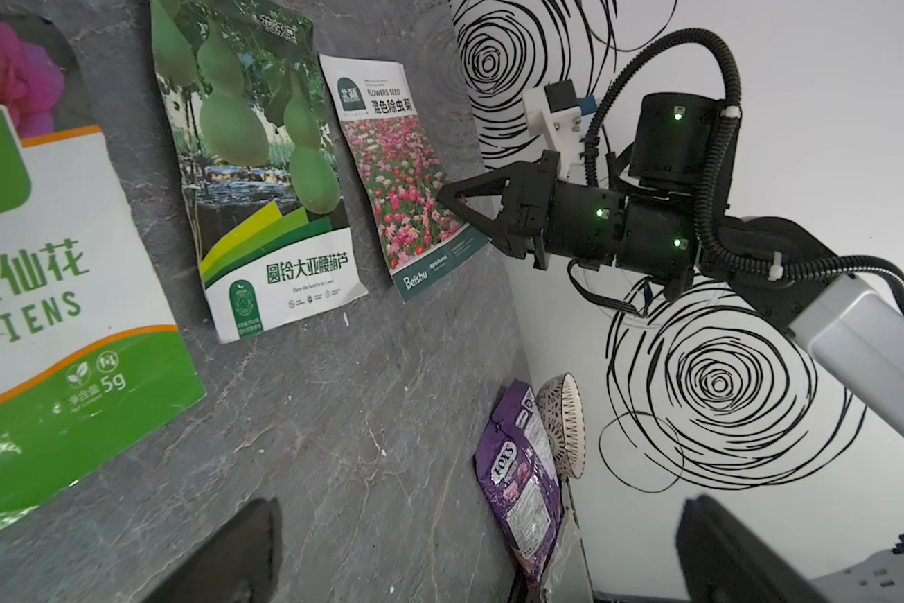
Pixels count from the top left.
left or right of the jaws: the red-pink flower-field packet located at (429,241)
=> left
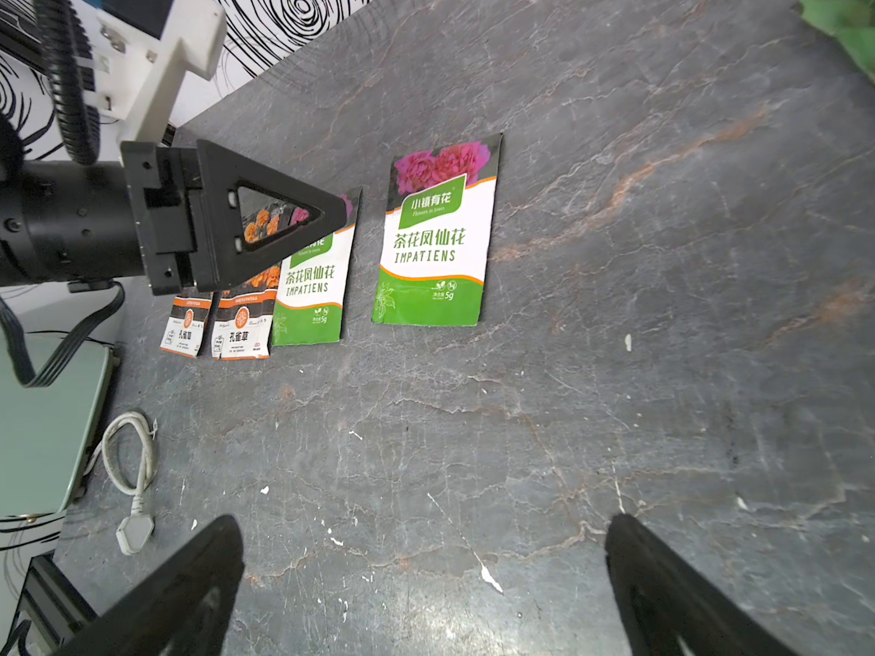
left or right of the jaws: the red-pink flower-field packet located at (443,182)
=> right
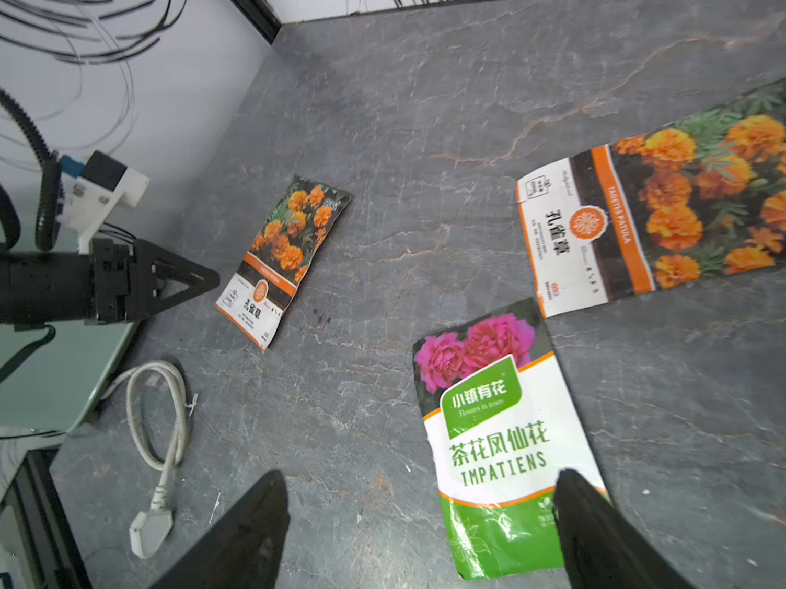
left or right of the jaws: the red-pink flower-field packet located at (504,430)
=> right
